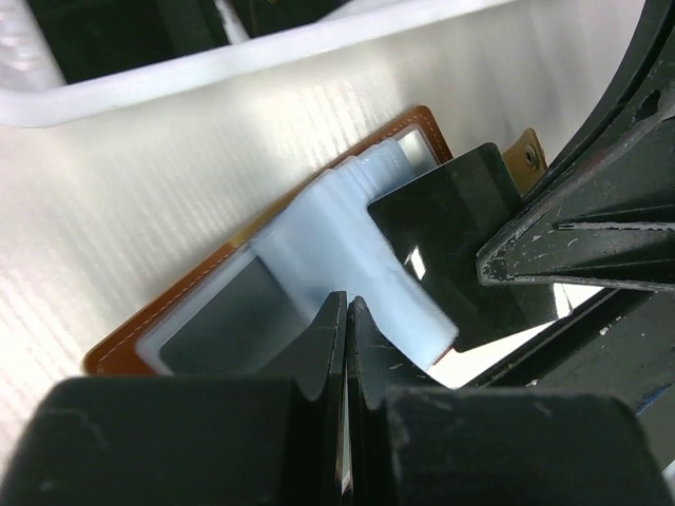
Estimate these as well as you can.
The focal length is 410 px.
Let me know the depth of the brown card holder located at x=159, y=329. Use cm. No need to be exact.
14 centimetres.
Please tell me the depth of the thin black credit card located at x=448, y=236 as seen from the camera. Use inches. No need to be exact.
6 inches.
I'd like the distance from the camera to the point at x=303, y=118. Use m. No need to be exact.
0.16 metres.
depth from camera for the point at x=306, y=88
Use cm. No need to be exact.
16 centimetres.
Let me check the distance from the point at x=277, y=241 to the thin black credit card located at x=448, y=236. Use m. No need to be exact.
0.07 metres.
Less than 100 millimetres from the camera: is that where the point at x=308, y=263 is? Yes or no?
No.
